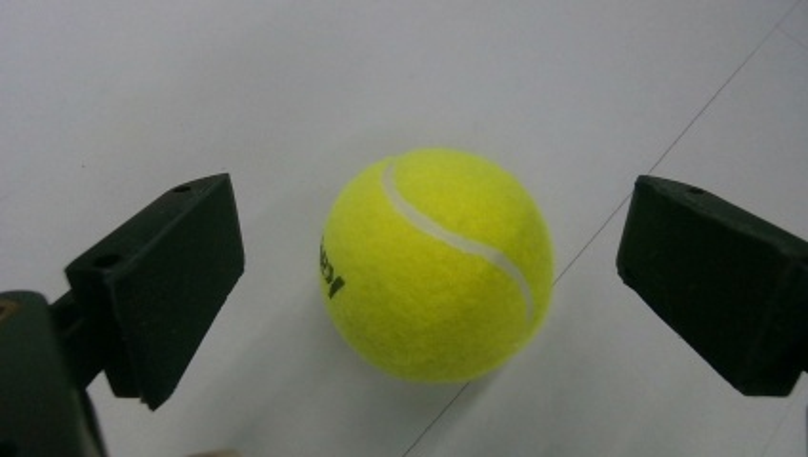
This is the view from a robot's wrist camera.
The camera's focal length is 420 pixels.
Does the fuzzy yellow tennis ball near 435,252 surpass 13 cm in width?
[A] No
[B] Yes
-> A
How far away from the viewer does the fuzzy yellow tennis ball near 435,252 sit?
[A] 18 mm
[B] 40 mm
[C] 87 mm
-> C
